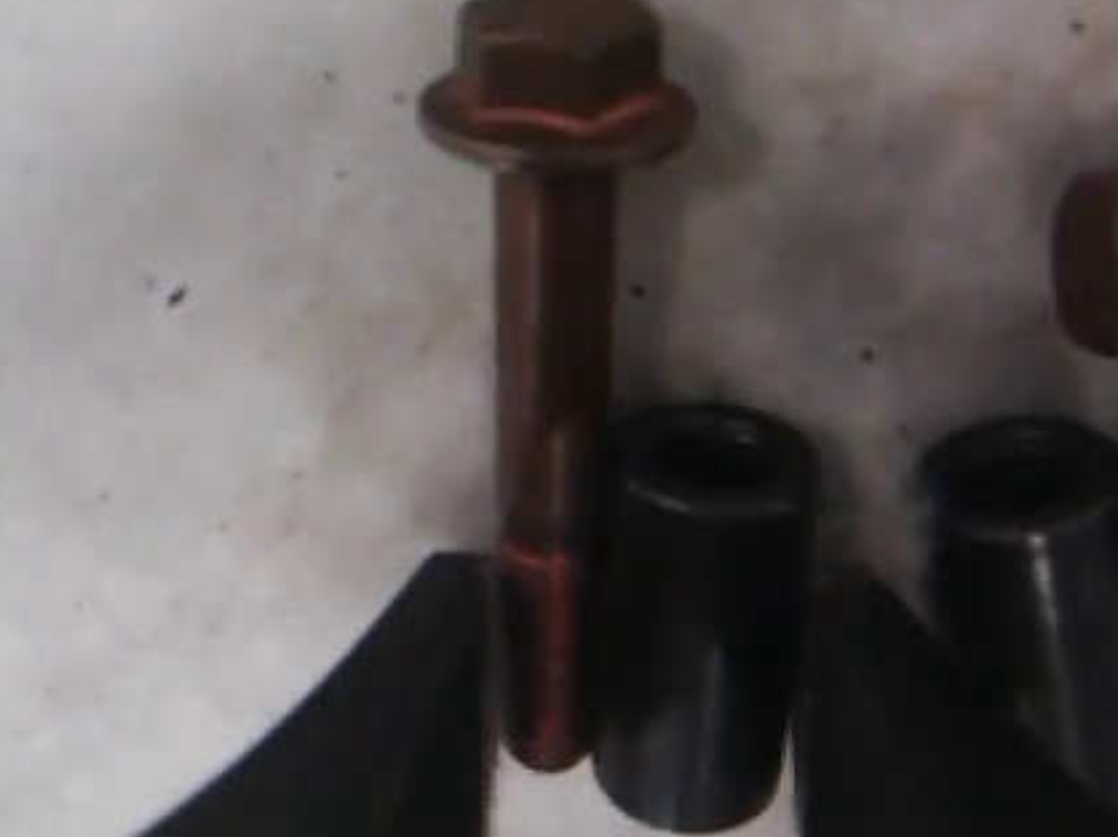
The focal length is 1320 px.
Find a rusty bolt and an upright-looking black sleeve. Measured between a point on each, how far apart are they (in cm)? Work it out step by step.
Rusty bolt: pixel (552, 354), depth ≈ 10.5 cm
Upright-looking black sleeve: pixel (702, 608), depth ≈ 10.7 cm
Gap in the image plane ≈ 2.4 cm
Depth gap = 10.7 - 10.5 = 0.2 cm
Distance = √(gap in the image plane² + depth gap²) = √(2.4² + 0.2²) = 2.4 cm
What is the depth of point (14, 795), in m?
0.138
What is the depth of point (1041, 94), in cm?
10.8
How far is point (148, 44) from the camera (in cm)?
10.7
